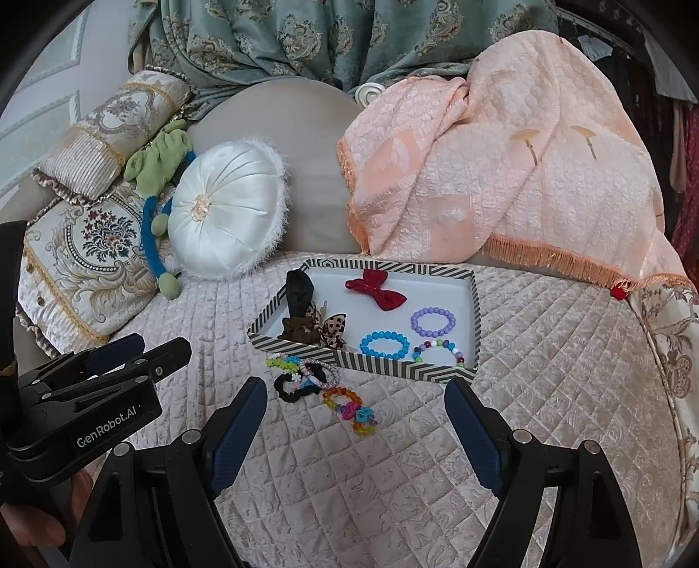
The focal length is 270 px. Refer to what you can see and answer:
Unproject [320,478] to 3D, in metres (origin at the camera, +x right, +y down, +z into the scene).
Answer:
(-0.032, 0.173, 0.238)

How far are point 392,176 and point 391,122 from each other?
133 millimetres

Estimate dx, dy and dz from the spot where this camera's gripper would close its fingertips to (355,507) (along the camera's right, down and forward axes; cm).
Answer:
(0.2, 15.4, 8.1)

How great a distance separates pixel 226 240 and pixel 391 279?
376 mm

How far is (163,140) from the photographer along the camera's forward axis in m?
0.604

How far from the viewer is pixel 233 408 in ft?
0.283

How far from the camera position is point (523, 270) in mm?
500

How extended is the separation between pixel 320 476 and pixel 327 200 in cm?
57.8

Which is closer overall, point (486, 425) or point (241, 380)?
point (486, 425)

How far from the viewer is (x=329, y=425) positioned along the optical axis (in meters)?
0.293

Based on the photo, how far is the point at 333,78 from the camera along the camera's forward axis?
64.9 centimetres

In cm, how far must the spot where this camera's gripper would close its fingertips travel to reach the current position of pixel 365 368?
22.0

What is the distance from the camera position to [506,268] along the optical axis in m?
0.511

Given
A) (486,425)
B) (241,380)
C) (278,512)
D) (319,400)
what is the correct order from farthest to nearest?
1. (241,380)
2. (319,400)
3. (278,512)
4. (486,425)

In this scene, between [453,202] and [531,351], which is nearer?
[531,351]

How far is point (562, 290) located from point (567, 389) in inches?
10.23

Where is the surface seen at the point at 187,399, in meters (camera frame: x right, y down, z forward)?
(-0.246, 0.133, 0.333)

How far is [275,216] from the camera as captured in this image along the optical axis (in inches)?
22.35

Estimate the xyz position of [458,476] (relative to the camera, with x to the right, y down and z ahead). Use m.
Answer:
(0.108, 0.168, 0.219)

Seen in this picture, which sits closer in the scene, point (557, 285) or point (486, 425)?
point (486, 425)

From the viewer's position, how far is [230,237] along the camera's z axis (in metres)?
0.552

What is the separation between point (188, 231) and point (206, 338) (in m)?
0.328

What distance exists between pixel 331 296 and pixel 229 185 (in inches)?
14.37

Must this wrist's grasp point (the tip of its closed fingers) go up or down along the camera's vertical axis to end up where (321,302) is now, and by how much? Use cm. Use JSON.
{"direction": "up", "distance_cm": 5.0}

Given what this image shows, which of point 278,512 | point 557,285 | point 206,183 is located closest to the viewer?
point 278,512

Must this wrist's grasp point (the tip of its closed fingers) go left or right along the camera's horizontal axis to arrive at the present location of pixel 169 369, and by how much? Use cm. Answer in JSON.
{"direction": "left", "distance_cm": 11.0}

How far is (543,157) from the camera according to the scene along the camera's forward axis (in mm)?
365
